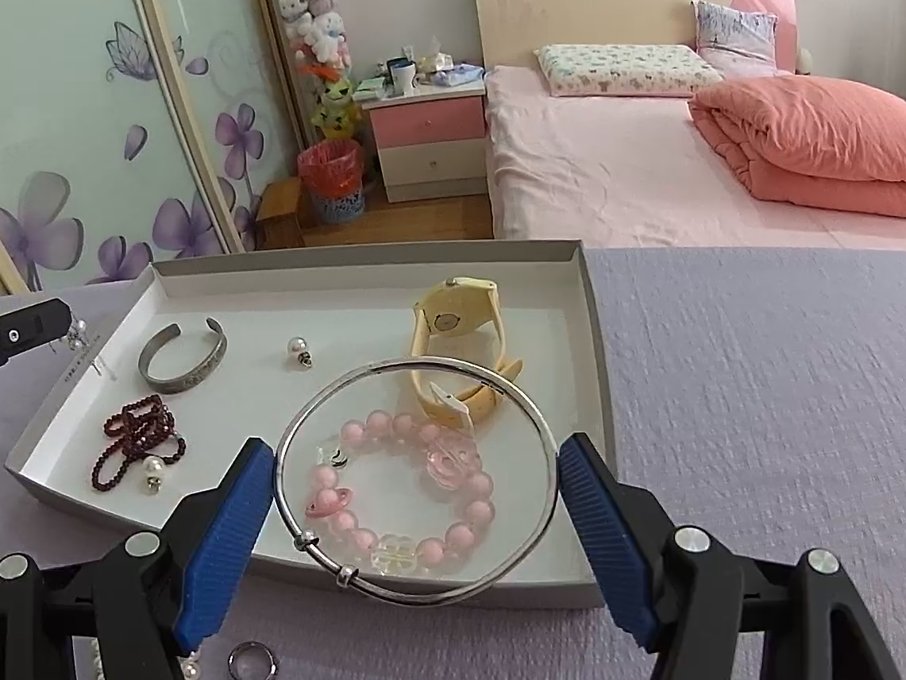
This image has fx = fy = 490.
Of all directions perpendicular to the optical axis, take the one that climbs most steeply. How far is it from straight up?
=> 43°
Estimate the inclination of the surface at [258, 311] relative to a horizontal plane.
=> 7°
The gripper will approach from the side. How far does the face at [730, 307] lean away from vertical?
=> 90°
